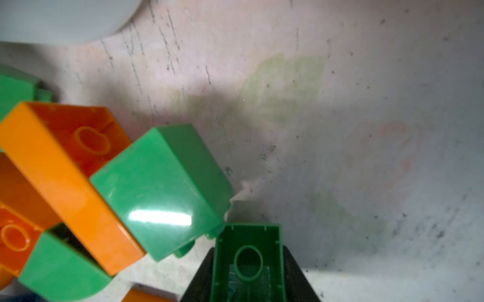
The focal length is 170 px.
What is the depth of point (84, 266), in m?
0.072
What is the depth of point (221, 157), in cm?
8.8
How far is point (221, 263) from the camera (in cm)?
7.7
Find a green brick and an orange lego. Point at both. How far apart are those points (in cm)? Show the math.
Green brick: at (163, 185), depth ~ 5.9 cm
Orange lego: at (59, 141), depth ~ 6.2 cm
Difference in the image plane ~ 4.2 cm
Depth difference = 6.2 - 5.9 = 0.3 cm
Total distance = sqrt(difference in the image plane**2 + depth difference**2) = sqrt(4.2**2 + 0.3**2) = 4.2 cm
